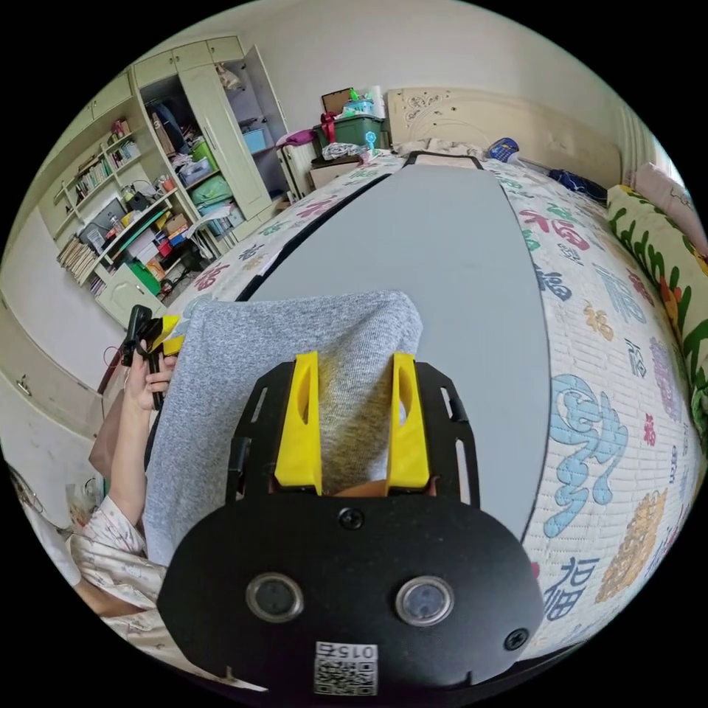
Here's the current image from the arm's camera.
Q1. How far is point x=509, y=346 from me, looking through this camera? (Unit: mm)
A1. 223 millimetres

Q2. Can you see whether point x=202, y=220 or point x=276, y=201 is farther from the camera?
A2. point x=276, y=201

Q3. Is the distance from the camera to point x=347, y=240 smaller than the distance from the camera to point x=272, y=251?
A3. yes

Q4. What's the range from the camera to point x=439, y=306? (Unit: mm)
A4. 284 millimetres

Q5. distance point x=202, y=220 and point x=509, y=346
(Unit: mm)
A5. 2675 millimetres

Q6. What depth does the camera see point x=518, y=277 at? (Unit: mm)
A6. 294 millimetres

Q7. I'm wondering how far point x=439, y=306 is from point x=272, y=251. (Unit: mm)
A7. 513 millimetres

